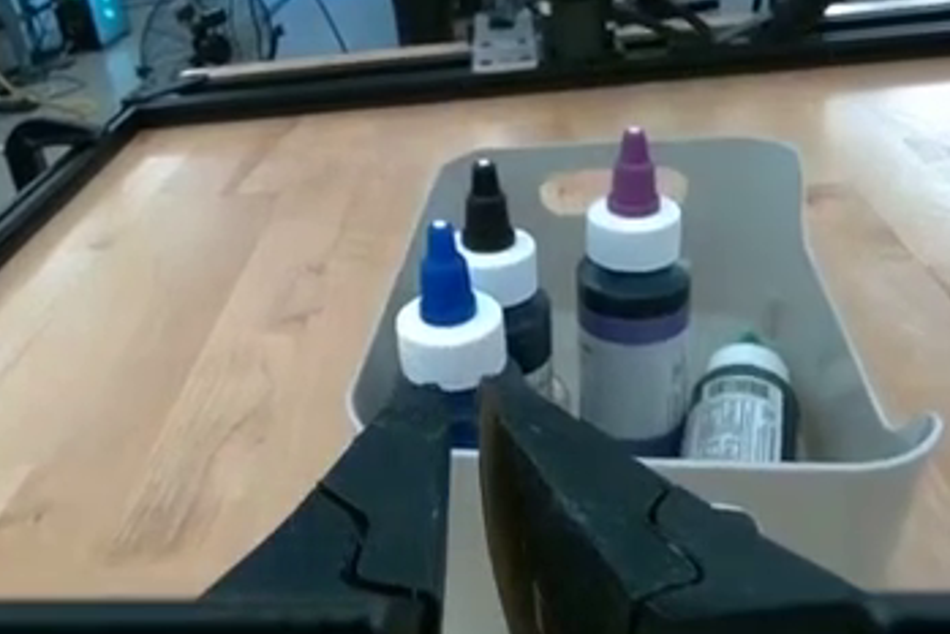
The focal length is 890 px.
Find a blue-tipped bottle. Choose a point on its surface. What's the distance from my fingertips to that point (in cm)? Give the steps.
Where the fingertips would meet: pixel (450, 405), depth ~ 11.0 cm
Blue-tipped bottle: pixel (450, 325), depth ~ 21.5 cm
Ahead = object depth - fingertip depth = 21.5 - 11.0 = 10.5 cm
Right of the fingertips ~ 1.0 cm
Down from the fingertips ~ -0.1 cm
Straight-line distance = sqrt(ahead**2 + right**2 + down**2) = sqrt(10.5**2 + 1.0**2 + (-0.1)**2) = 10.5 cm
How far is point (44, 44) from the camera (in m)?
4.761
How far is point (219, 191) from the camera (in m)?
0.599
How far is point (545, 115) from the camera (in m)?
0.640
